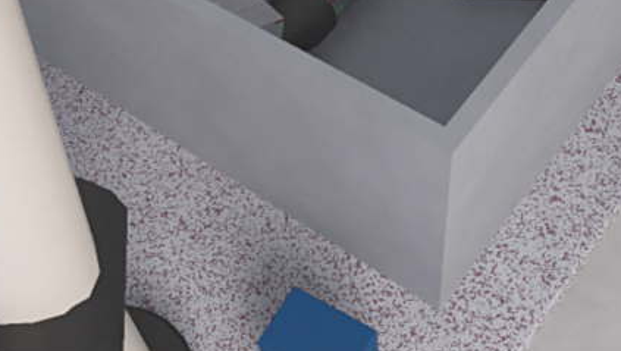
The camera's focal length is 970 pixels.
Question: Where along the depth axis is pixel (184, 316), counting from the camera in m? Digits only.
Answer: 0.763

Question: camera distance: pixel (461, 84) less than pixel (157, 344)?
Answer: Nope.

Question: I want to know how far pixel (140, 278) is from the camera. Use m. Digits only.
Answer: 0.783

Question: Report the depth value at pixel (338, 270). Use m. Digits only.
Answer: 0.775

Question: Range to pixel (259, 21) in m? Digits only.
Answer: 0.813

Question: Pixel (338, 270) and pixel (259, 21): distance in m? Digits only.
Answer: 0.218

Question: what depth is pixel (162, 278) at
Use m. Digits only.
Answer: 0.782

